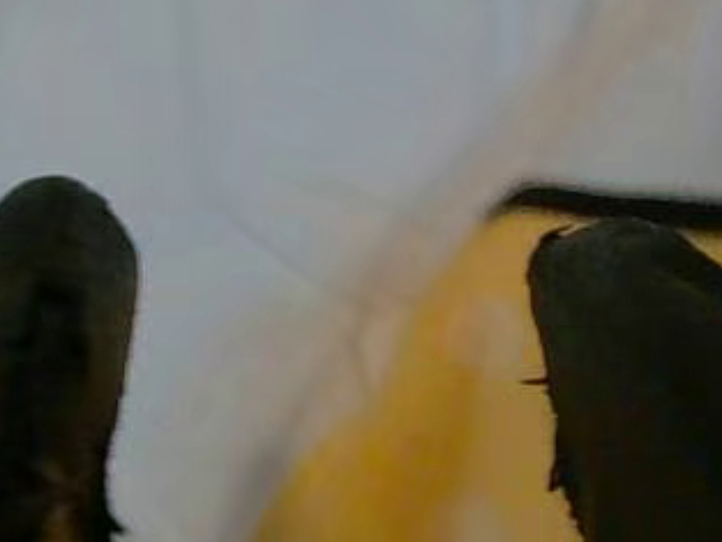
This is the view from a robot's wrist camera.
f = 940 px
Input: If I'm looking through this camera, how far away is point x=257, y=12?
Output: about 0.201 m
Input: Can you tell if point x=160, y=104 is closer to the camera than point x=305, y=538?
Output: no
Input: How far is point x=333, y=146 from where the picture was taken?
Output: about 0.184 m
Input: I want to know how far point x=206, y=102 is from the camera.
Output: about 0.190 m
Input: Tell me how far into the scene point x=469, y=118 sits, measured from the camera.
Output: about 0.186 m
